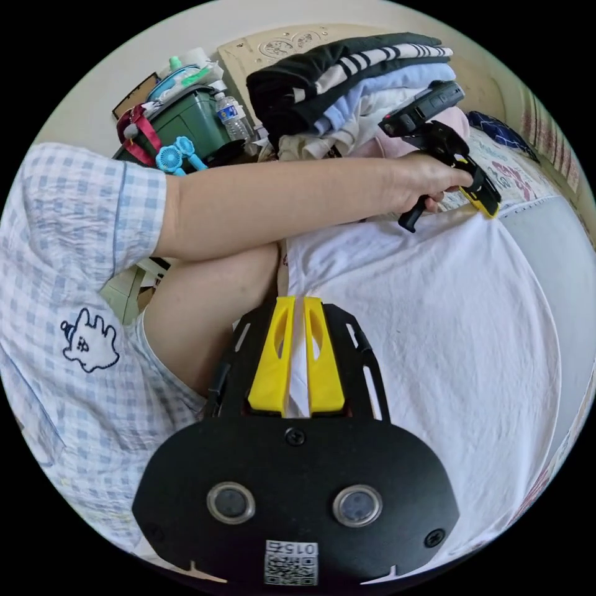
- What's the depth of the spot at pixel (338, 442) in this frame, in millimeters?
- 42 millimeters
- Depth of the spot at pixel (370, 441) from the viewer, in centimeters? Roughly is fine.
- 4 centimeters
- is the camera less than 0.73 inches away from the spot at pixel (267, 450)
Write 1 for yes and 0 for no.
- 0
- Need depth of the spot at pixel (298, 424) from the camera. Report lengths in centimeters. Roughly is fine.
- 5 centimeters
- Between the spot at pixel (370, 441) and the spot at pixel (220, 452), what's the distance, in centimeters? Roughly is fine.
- 5 centimeters
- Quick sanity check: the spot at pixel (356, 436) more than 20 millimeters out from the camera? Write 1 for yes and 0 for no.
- 1
